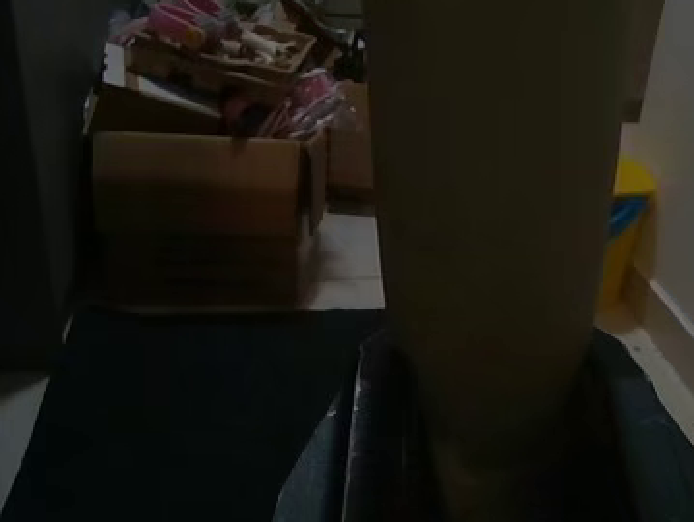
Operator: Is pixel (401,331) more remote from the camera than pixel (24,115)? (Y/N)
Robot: N
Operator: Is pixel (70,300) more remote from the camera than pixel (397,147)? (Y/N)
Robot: Y
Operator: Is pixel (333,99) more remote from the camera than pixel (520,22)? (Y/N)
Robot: Y
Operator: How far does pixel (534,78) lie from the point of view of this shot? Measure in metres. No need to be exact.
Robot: about 0.06 m
